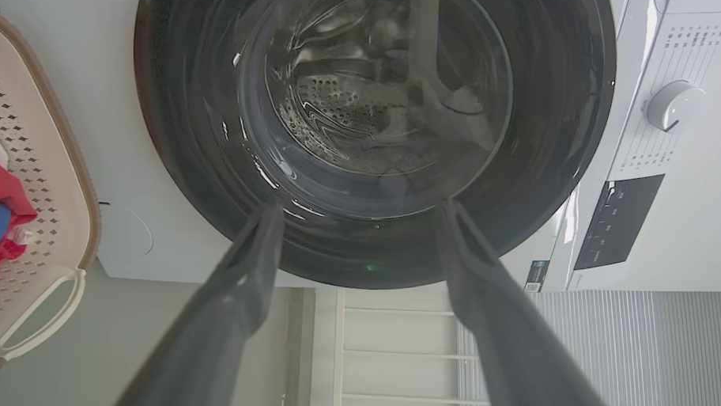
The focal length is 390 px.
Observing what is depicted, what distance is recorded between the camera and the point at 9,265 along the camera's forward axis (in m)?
0.45

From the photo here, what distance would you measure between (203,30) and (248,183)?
0.588 ft

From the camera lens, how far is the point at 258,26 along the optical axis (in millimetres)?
413

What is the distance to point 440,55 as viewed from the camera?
0.42 m

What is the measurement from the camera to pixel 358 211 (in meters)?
0.53

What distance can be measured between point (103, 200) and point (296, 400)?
61.37 inches

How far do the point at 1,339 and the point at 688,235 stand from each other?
33.56 inches

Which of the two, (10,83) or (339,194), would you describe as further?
(339,194)

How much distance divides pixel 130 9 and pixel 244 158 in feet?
0.64

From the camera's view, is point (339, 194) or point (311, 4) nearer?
point (311, 4)

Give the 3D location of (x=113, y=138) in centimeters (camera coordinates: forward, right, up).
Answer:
(50.3, -31.6, 8.3)

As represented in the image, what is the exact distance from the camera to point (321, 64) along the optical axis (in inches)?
17.98

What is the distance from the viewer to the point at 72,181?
458 mm

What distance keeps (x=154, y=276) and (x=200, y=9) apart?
45.8 centimetres

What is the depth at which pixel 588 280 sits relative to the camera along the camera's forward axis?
0.58m

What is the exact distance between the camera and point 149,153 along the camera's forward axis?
0.51 m

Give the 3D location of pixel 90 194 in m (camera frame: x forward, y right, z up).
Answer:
(0.469, -0.321, 0.010)

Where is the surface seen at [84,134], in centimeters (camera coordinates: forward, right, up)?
(50.5, -35.6, 8.8)

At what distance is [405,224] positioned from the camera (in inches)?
20.08

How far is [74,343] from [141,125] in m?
0.41
